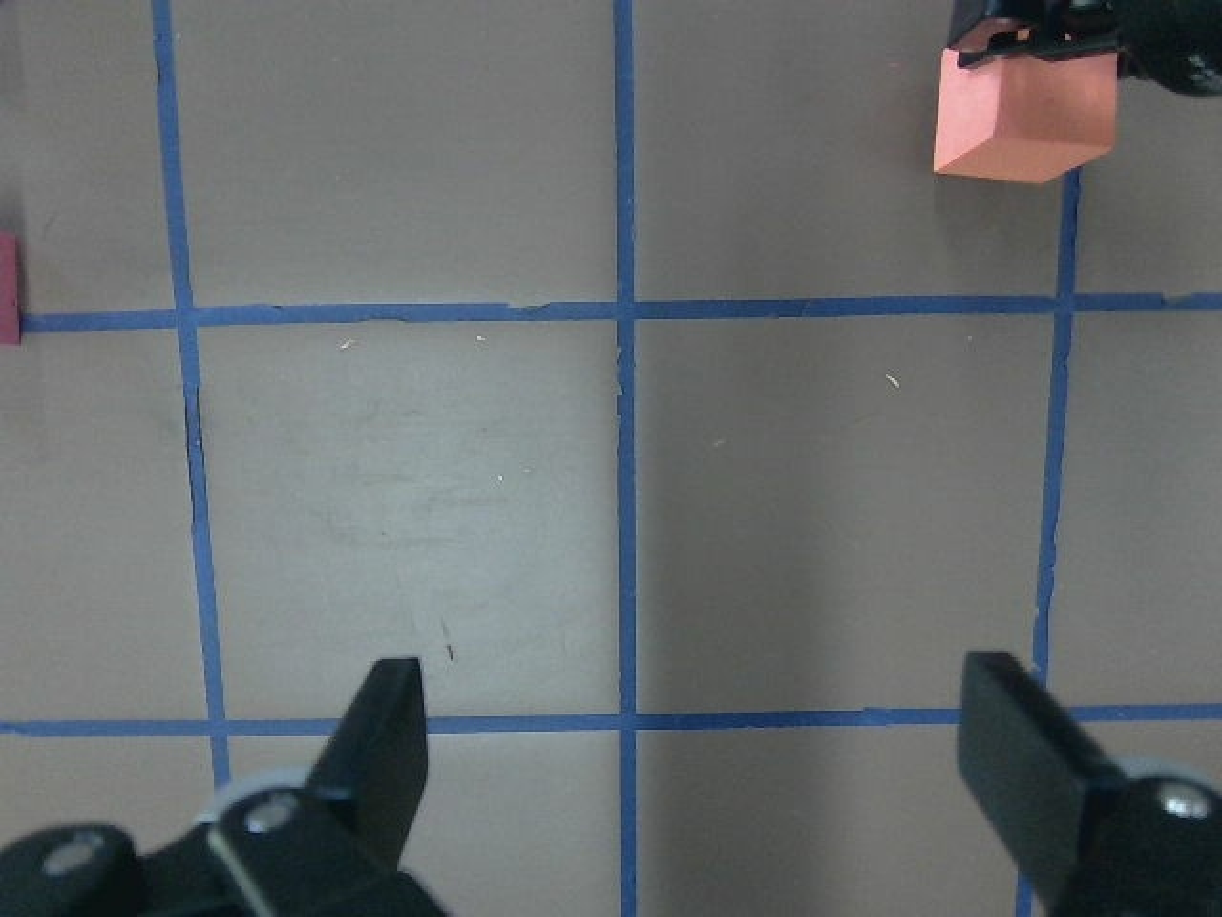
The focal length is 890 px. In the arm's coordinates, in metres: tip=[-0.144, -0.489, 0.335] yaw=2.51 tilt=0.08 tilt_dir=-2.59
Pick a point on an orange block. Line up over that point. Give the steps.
Orange block: pixel (1020, 119)
Spot straight below the gripper: (643, 442)
Error right in the picture ≈ 0.171 m
Error up in the picture ≈ 0.155 m
Picture right, in the arm's axes = (cos(yaw), sin(yaw)) = (cos(2.51), sin(2.51)) = (-0.807, 0.590)
Picture up, in the arm's axes = (-sin(yaw), cos(yaw)) = (-0.590, -0.807)
Move = error right · picture right + error up · picture up = 0.171 · (-0.807, 0.590) + 0.155 · (-0.590, -0.807) = (-0.229, -0.024) m
Goal = tip + move = (-0.144, -0.489) + (-0.229, -0.024) = (-0.373, -0.513) m
Length of the move = √((-0.229)² + (-0.024)²) = 0.230 m
Lined up before moving (within 0.02 m)? 0.230 ≥ 0.02, so no
